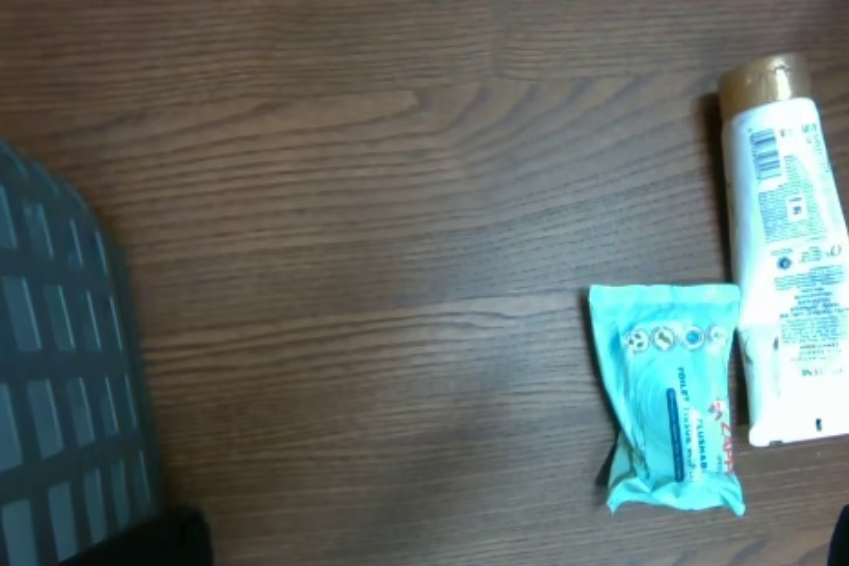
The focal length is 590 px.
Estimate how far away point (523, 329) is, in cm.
33.8
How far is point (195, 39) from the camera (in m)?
0.321
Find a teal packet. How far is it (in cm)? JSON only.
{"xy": [663, 325], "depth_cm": 32.4}
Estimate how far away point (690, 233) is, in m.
0.351
